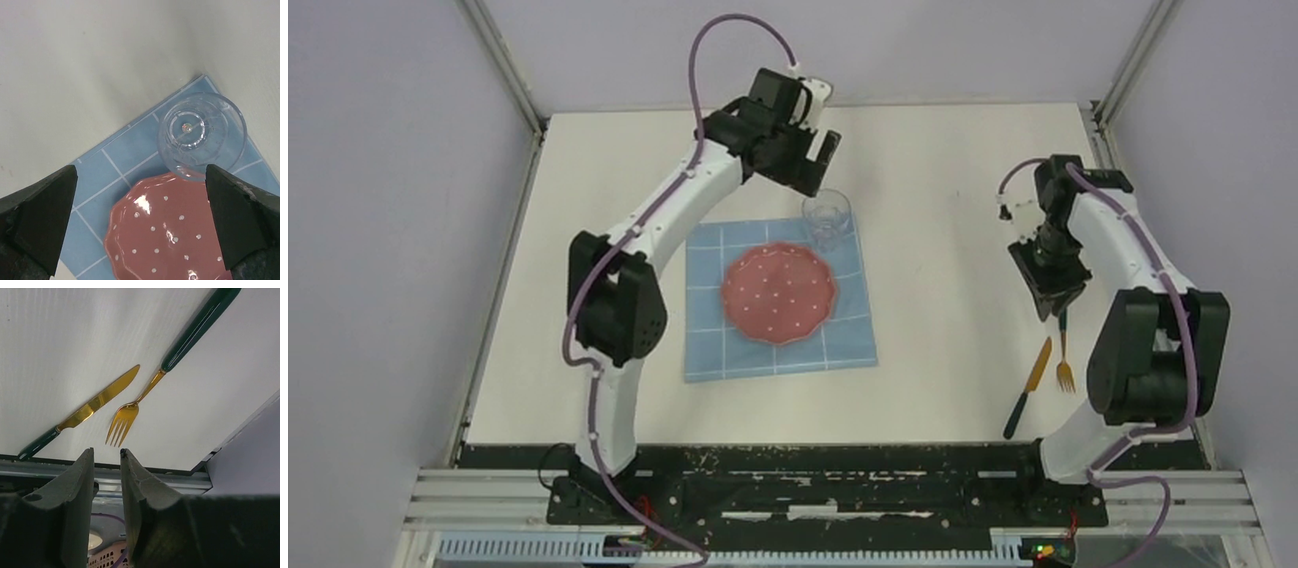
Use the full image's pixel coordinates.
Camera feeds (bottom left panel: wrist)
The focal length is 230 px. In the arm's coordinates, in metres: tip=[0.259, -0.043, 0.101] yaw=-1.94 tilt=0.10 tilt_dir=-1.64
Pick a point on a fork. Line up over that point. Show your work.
Fork: at (157, 379)
Going straight down, the gripper lands at: (97, 366)
Offset right in the picture ≈ 0.056 m
Offset up in the picture ≈ -0.014 m
Picture right, in the arm's axes = (cos(yaw), sin(yaw)) = (cos(-1.94), sin(-1.94)) = (-0.361, -0.933)
Picture up, in the arm's axes = (-sin(yaw), cos(yaw)) = (0.933, -0.361)
Move = offset right * picture right + offset up * picture up = 0.056 * (-0.361, -0.933) + (-0.014) * (0.933, -0.361) = (-0.033, -0.047) m
New position = tip + move = (0.259, -0.043) + (-0.033, -0.047) = (0.226, -0.090) m
Length of the move = sqrt((-0.033)^2 + (-0.047)^2) = 0.057 m
Lined up before moving (within 0.02 m)? 0.057 >= 0.02, so no
